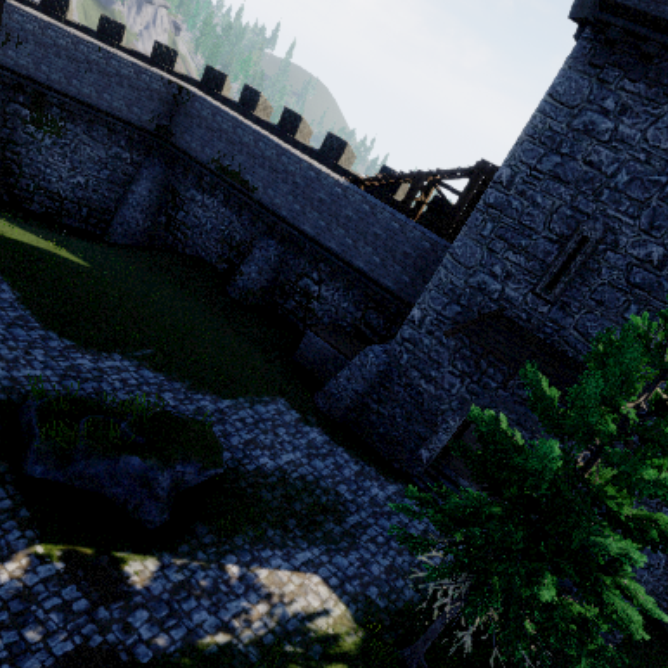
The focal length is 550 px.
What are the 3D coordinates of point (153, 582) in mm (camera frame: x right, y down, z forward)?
(-3769, 5180, 10639)

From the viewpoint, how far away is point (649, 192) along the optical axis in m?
16.2

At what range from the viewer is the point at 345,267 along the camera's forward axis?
79.9ft

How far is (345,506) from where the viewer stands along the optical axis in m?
16.5

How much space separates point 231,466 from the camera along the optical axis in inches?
608

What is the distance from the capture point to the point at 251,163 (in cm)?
2615

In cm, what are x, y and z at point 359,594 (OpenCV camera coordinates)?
(61, 657, 1333)

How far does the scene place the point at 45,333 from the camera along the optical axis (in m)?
16.3

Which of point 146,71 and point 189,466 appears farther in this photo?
point 146,71

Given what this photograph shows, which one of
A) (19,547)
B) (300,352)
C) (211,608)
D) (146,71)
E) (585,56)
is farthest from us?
(146,71)

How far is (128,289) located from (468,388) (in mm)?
13418

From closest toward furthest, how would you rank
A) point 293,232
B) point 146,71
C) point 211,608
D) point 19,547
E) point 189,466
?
1. point 19,547
2. point 211,608
3. point 189,466
4. point 293,232
5. point 146,71

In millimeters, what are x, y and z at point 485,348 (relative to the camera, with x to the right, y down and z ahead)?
(4593, 584, 17867)

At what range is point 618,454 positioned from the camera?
899 centimetres

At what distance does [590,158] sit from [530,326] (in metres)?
4.78

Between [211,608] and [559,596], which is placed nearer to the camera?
[559,596]

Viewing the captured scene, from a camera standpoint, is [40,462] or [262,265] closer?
[40,462]

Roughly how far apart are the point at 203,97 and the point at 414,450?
63.0 ft

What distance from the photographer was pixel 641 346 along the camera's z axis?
8.63 meters

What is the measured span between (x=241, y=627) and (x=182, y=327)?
41.2 ft

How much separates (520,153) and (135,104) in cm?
1911

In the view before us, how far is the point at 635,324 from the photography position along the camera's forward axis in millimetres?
9850

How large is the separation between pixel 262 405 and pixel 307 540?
563cm
